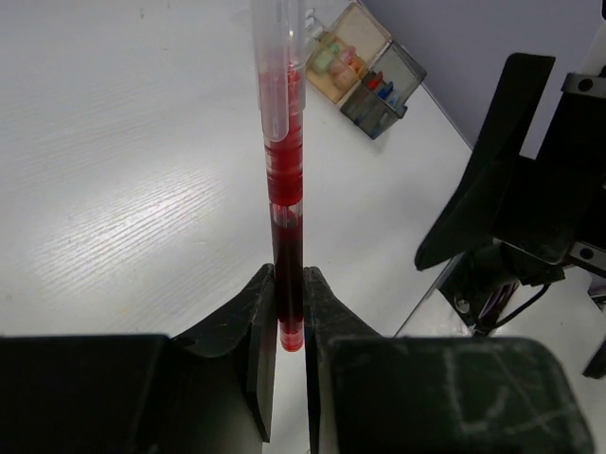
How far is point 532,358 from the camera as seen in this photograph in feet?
0.107

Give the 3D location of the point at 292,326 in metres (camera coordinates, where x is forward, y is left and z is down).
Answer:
(0.134, 0.005, 0.034)

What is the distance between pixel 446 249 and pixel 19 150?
0.363 m

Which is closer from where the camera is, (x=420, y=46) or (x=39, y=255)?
(x=39, y=255)

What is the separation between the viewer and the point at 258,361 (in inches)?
3.31

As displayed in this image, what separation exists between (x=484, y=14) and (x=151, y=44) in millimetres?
576

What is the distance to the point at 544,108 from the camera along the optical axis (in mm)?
673

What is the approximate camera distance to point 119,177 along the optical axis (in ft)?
1.186

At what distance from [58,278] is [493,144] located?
0.333 metres

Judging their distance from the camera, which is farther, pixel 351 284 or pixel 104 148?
pixel 351 284

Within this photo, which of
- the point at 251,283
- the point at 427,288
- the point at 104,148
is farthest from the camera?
the point at 427,288

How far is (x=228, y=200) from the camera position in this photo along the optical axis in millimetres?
413

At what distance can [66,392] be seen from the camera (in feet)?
0.102

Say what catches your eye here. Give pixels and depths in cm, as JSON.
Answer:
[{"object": "red pen", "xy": [284, 161], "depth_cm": 9.6}]

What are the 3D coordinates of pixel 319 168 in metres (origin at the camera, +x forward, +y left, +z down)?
(0.500, -0.019, -0.086)

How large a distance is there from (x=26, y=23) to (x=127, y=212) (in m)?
0.224

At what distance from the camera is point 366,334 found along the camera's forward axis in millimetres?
79

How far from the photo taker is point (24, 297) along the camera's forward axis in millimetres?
288
